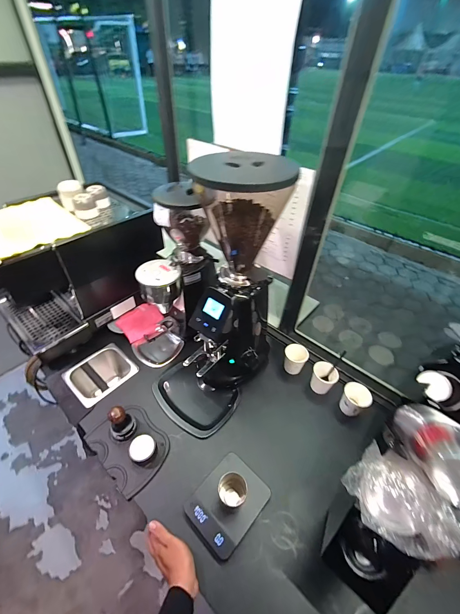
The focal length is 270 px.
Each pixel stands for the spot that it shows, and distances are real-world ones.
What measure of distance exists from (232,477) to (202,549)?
14.4cm

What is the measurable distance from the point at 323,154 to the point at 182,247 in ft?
1.398

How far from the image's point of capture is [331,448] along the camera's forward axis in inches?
27.82

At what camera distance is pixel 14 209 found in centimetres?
82.7

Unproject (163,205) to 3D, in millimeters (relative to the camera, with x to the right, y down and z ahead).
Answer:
(-168, -256, 673)

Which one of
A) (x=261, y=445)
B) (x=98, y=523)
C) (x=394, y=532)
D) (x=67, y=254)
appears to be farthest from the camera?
(x=98, y=523)

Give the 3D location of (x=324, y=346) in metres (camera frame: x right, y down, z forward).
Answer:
(0.321, 0.133, 0.911)

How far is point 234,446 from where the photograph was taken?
0.701 metres

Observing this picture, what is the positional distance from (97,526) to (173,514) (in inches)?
41.56

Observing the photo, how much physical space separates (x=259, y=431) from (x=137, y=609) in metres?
1.066

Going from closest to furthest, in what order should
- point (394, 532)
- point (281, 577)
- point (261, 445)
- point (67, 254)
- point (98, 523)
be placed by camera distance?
point (394, 532), point (281, 577), point (261, 445), point (67, 254), point (98, 523)

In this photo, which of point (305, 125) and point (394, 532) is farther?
point (305, 125)

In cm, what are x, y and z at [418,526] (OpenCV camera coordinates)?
(26.6, 31.0, 37.8)

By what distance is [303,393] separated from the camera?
0.813 m

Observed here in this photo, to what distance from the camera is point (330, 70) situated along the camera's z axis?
19.37 inches

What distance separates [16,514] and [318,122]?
2.004 m

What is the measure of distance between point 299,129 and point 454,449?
0.644 meters

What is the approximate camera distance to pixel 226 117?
2.199 feet

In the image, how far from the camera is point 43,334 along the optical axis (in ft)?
2.744

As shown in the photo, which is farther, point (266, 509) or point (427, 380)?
point (266, 509)

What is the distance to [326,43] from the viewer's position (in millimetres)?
479

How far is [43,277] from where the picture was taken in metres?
0.910

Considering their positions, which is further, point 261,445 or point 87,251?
point 87,251
